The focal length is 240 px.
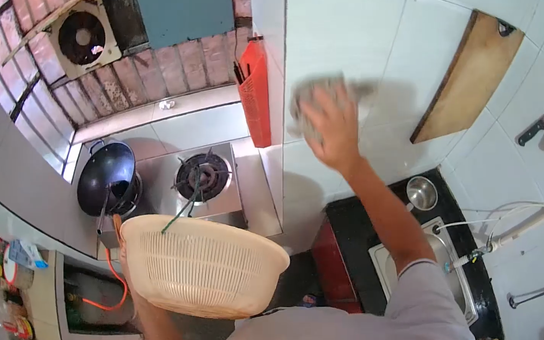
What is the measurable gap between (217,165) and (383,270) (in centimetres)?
72.7

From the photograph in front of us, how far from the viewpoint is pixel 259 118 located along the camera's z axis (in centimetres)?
53.5

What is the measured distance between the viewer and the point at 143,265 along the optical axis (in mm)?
283

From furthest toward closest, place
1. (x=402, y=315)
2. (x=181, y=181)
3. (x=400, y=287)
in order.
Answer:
1. (x=181, y=181)
2. (x=400, y=287)
3. (x=402, y=315)

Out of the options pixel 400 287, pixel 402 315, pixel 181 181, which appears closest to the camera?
pixel 402 315

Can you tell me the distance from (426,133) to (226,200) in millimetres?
700

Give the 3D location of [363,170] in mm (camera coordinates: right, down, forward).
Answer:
(164, 2, 401)

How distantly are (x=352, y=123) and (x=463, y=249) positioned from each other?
750 mm

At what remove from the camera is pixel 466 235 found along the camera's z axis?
2.133 feet

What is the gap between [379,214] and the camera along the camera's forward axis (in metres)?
0.397

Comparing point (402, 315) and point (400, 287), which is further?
point (400, 287)

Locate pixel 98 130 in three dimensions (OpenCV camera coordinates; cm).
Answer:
(-82.5, -16.6, 87.1)

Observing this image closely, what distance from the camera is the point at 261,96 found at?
1.547ft

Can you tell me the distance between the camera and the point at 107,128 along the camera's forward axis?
0.874 m

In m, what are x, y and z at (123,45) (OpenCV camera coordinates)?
(-0.592, -0.466, 0.686)

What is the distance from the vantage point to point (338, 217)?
785mm

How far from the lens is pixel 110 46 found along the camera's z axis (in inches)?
25.49

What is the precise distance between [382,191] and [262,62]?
1.074 feet

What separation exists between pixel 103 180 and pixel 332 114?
915 millimetres

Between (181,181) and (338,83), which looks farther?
(181,181)

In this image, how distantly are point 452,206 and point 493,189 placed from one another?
243 millimetres

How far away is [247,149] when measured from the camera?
111.0cm
